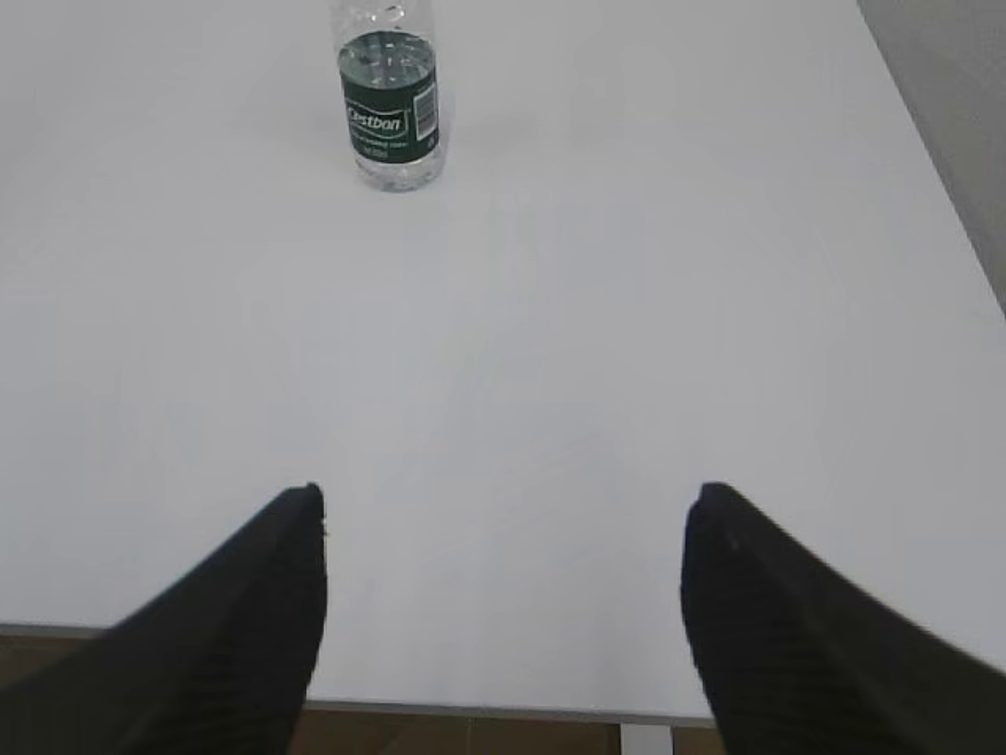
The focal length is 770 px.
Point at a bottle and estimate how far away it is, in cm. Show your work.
Pixel: (385, 55)
Opposite edges: (345, 97), (435, 90)
Size in pixels = √((435 − 345)² + (97 − 90)²) = 90 px
Actual size ≈ 5.3 cm
Distance from the camera = focal length × actual size ÷ size in pixels = 770 × 5.3 ÷ 90 = 45.3 cm
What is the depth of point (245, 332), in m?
0.430
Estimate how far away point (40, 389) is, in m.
0.403
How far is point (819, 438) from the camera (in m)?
0.392
